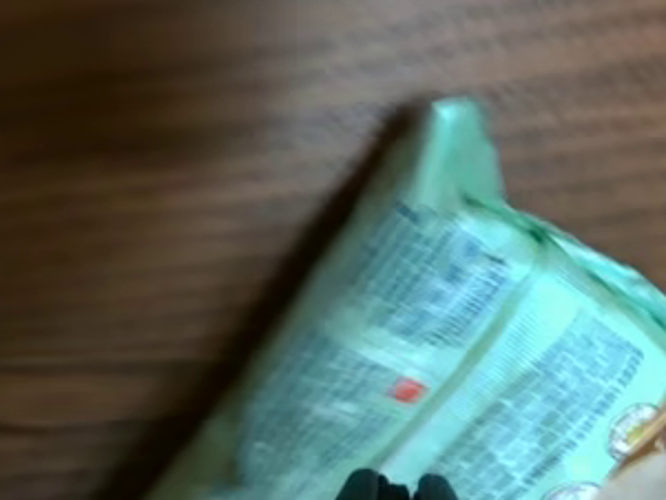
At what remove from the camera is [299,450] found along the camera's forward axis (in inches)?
5.29

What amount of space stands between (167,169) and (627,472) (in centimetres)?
11.6

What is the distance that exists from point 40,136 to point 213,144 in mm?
31

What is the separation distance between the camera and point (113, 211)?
142mm

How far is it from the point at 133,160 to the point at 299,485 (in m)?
0.07

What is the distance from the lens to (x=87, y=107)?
0.451ft

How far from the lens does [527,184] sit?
152 mm

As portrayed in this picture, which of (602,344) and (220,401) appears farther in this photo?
(220,401)

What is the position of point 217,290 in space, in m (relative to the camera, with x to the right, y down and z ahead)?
(-0.023, 0.008, 0.148)

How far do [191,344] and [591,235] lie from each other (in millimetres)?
90

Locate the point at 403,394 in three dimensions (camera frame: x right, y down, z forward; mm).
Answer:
(13, 27, 131)

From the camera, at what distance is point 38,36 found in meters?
0.13

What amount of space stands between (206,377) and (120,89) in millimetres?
60

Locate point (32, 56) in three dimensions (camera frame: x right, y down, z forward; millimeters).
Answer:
(-54, -35, 134)

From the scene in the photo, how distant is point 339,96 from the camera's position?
14.3cm

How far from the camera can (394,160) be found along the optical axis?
13.8cm

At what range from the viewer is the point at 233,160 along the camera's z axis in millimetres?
143

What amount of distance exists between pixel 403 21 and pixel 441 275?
5.2 cm

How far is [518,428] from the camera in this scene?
0.439 feet

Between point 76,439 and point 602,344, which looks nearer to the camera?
point 602,344
